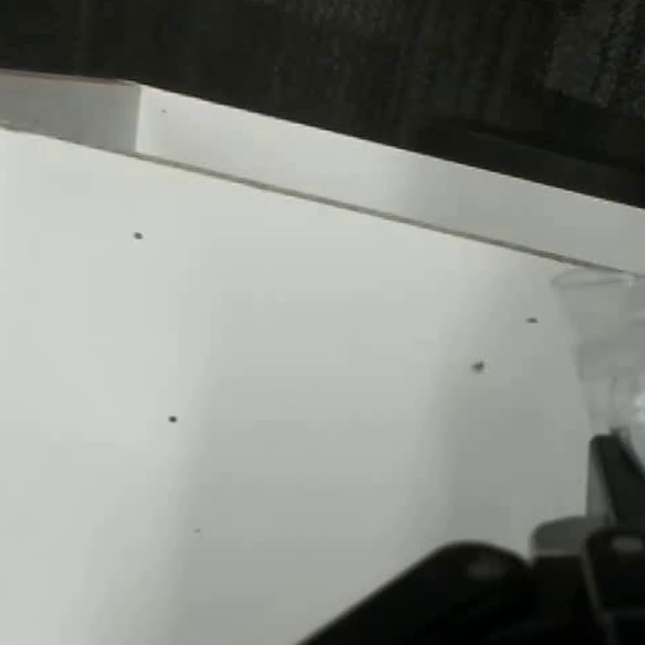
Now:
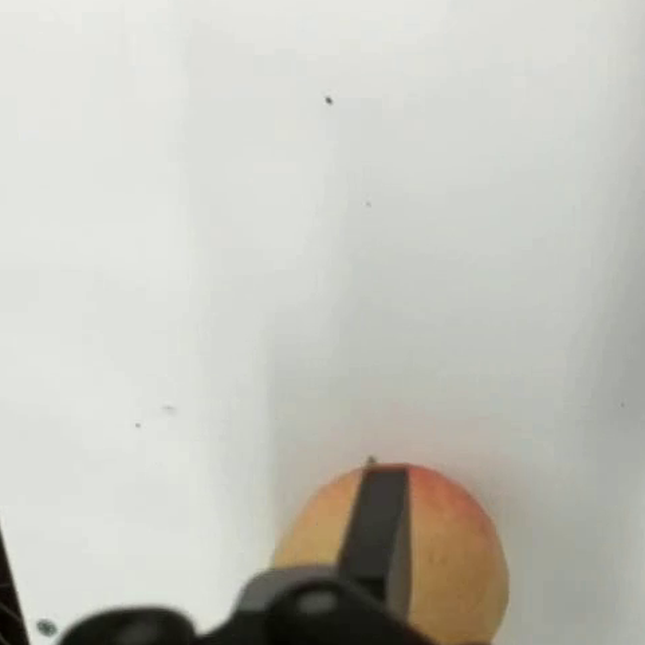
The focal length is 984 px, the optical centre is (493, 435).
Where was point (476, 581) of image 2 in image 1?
out of view
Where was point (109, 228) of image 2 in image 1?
out of view
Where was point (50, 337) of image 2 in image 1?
out of view
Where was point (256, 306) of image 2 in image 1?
[45, 614]
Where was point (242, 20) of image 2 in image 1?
[92, 323]
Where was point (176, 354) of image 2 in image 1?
out of view
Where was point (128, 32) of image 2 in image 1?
out of view
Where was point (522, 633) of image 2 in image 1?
out of view
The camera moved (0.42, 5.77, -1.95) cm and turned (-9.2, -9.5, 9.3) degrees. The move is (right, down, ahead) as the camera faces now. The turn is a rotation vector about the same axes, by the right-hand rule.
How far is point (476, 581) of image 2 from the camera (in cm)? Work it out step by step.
Same point in image 1: out of view, so can't triangulate
Depth by eye ≈ 28.4 cm
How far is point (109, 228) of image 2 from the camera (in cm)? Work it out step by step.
Same point in image 1: out of view, so can't triangulate
Depth by eye ≈ 29.0 cm
